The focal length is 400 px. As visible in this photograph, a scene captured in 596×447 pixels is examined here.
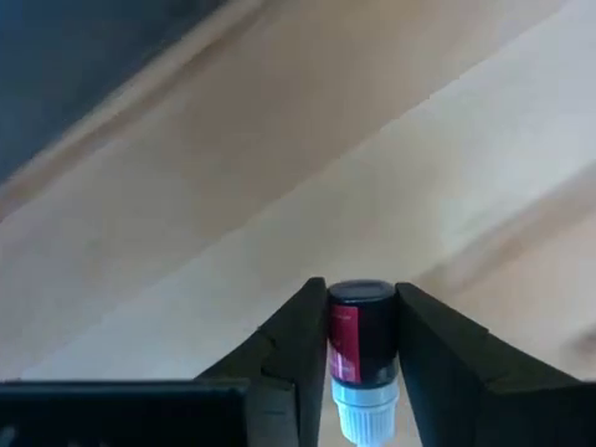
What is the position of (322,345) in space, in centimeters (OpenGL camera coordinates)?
(0.5, -2.6, -8.4)

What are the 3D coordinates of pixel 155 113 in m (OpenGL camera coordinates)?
(-0.043, 0.033, -0.125)

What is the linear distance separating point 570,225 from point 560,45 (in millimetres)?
53

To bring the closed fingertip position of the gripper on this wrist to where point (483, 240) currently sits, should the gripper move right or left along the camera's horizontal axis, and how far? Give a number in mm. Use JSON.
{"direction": "right", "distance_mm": 39}

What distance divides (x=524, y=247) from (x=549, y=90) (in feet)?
0.155

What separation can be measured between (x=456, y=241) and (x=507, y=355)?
61mm

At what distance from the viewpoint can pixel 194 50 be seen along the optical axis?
0.122 meters

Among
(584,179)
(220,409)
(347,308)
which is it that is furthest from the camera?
(584,179)

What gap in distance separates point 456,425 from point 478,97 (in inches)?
3.59

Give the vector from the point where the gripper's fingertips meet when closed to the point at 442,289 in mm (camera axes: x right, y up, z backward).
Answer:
(28, 0, -13)

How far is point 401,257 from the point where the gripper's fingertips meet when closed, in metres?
0.022

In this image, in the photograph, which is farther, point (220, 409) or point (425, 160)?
point (425, 160)

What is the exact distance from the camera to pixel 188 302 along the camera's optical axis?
0.425 ft

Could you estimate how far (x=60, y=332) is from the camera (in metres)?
0.135

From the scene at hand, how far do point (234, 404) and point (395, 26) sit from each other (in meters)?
0.115

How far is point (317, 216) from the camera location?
123mm

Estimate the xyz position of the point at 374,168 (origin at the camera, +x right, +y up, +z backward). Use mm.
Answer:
(23, 17, -120)

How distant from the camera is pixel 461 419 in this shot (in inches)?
2.50

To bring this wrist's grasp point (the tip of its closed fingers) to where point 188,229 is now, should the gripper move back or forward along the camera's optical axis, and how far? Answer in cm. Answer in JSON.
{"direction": "forward", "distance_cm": 1.9}

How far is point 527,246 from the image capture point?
0.118m

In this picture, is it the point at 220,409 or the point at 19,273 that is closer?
the point at 220,409

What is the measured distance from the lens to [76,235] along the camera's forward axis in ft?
0.430

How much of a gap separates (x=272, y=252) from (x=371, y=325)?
43mm

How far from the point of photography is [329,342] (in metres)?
0.100

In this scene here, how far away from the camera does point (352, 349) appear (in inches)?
3.74

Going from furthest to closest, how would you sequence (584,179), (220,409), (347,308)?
(584,179)
(347,308)
(220,409)
